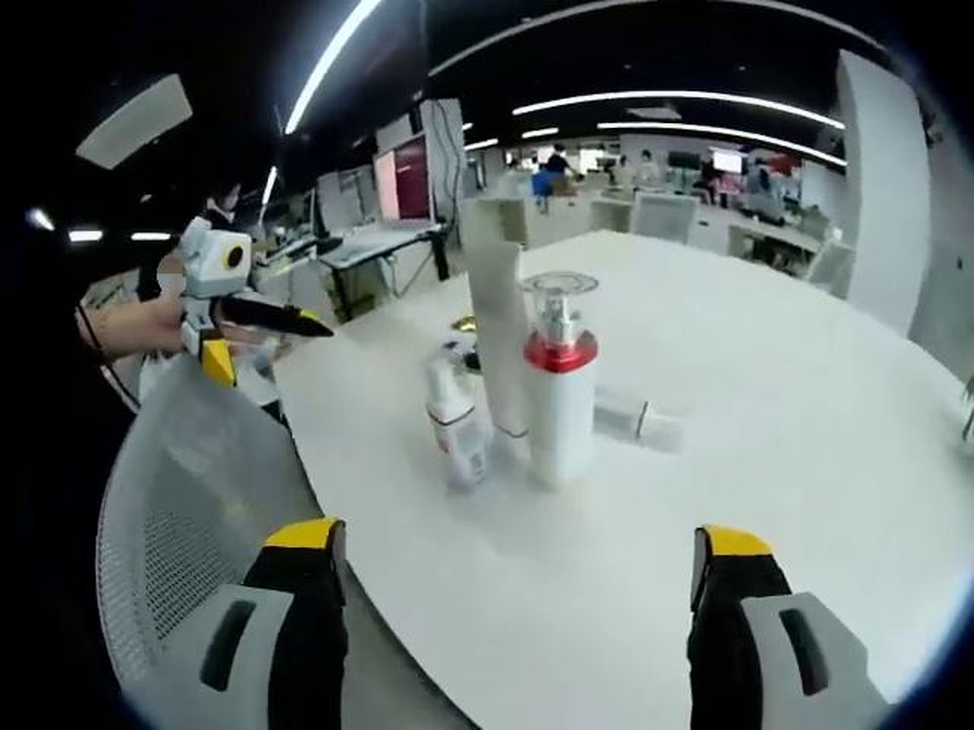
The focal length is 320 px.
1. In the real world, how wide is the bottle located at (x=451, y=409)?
~3.2cm
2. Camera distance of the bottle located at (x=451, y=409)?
~21.1cm
